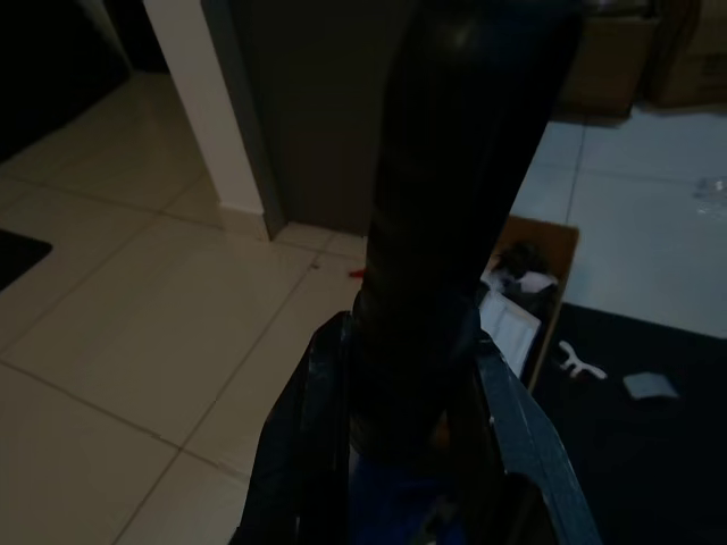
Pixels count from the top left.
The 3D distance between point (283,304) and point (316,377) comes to 942 mm.
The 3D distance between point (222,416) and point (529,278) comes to 642 mm.
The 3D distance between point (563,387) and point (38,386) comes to 1018 mm.
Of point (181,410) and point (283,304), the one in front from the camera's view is point (181,410).
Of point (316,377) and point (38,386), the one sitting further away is point (38,386).
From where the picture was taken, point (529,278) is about 883 mm away.
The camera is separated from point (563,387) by 801 mm.
